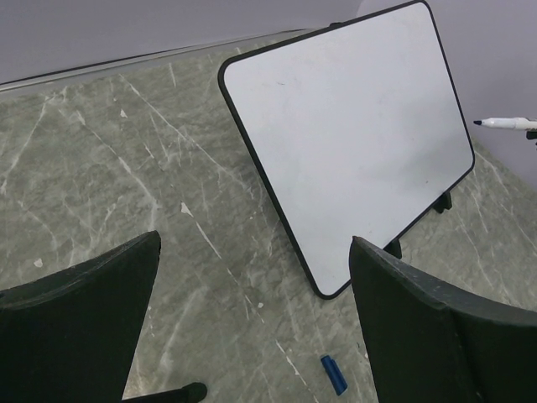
- the white marker seen at <515, 123> L-R distance from jaws: right: 19.7 centimetres
- the white marker seen at <515, 123> forward separation from the jaw tips along the gripper's pointing direction: 12.9 centimetres
